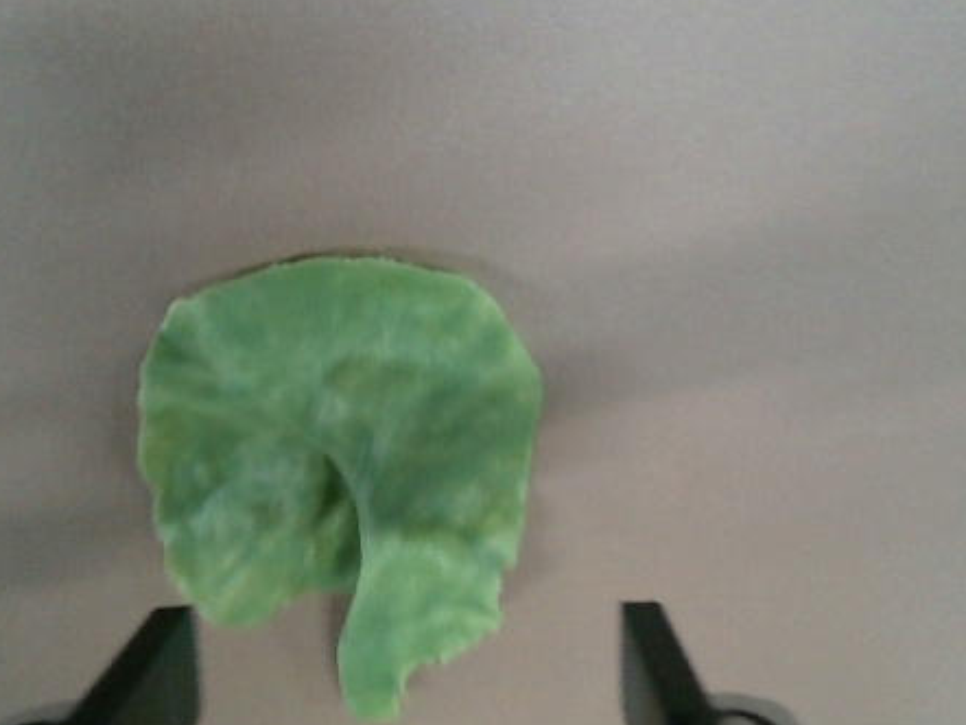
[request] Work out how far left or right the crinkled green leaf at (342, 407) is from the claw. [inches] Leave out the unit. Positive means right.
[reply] -0.8
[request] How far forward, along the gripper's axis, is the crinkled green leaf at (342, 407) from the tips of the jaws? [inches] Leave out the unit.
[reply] 2.3
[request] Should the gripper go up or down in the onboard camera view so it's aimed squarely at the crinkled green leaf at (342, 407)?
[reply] up
